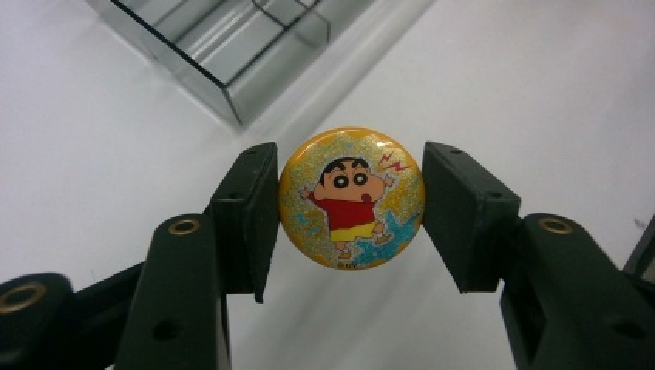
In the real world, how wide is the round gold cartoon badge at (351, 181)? 0.039 m
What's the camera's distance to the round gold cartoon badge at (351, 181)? 0.088 m
